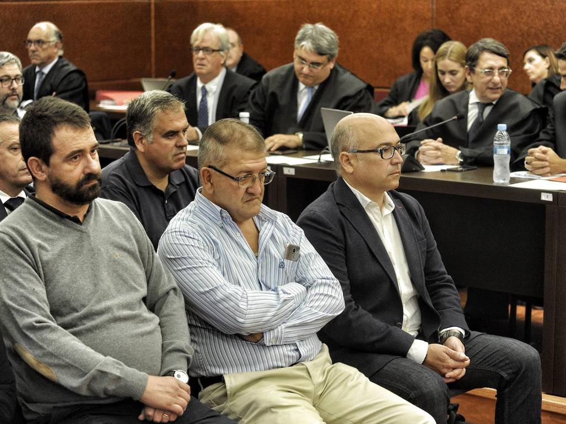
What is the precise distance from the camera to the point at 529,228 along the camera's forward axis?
3329mm

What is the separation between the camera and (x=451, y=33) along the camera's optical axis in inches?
247

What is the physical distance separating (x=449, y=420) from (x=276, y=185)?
1710mm

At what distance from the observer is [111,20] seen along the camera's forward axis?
773cm

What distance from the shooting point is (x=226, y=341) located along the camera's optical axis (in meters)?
2.14

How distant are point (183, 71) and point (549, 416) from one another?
5.74 meters

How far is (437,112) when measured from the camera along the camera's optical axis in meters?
4.16

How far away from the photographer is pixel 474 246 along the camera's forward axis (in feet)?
11.6

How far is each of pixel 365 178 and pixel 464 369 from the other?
588mm

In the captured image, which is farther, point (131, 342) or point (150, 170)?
point (150, 170)

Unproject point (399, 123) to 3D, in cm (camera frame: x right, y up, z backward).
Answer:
(70, 54, -549)

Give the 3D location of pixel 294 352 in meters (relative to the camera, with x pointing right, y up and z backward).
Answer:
(0.03, -0.34, -2.17)

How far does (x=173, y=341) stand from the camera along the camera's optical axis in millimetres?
2032

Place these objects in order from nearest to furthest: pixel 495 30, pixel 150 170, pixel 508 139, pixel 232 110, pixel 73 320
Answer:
1. pixel 73 320
2. pixel 150 170
3. pixel 508 139
4. pixel 232 110
5. pixel 495 30

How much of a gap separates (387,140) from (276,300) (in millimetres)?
649

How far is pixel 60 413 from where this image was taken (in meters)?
1.89

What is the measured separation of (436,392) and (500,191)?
1.17 m

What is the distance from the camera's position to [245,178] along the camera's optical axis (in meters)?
2.20

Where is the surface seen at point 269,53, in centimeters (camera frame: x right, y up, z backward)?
(-11, 130, -744)

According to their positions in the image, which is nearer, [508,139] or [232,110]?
[508,139]

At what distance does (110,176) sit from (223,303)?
842mm

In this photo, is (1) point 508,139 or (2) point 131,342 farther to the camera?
(1) point 508,139

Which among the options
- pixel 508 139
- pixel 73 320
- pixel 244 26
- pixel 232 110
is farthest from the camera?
pixel 244 26
